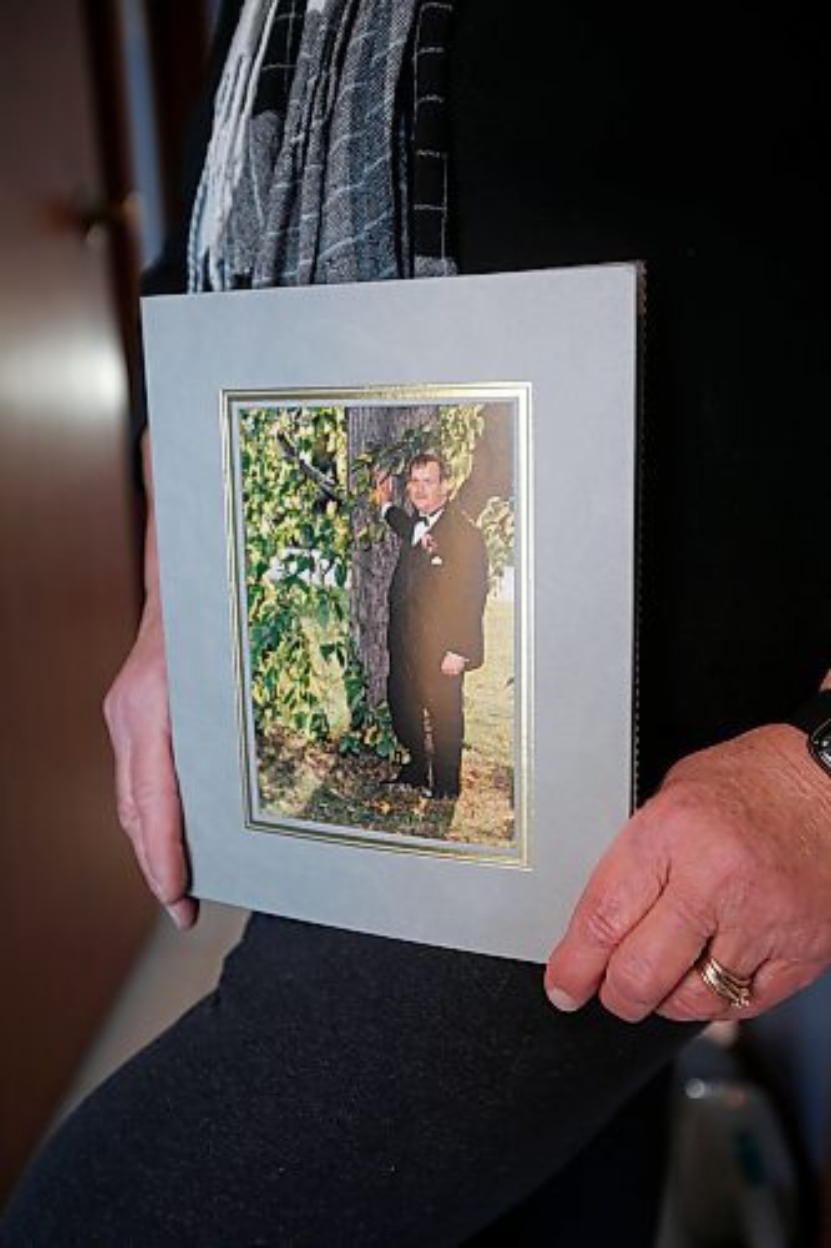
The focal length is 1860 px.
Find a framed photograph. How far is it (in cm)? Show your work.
Position in the image: (403, 595)
Endpoints: (398, 285), (408, 939)
Size in the image = sqrt((408 - 398)^2 + (939 - 285)^2) = 654 px
Physical size: about 24.8 cm
Distance from the camera = focal length * physical size / size in the image = 1860 * 24.8 / 654 = 70.5 cm
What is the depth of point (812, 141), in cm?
69.3
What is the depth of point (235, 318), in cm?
70.8
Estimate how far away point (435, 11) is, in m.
0.719
